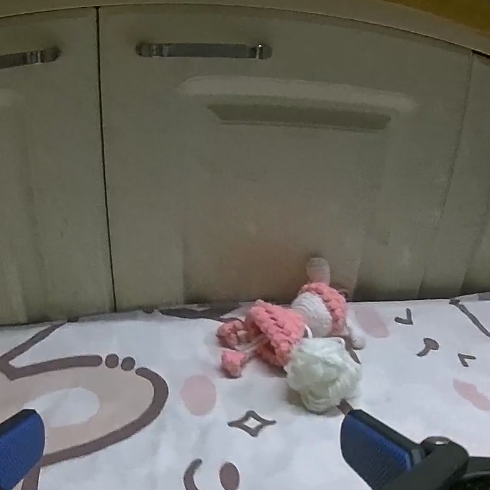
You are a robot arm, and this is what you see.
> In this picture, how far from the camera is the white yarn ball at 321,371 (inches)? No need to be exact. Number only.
13
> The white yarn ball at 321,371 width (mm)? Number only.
55
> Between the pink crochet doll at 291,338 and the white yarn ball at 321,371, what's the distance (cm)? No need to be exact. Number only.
5
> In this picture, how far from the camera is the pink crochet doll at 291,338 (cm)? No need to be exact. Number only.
37
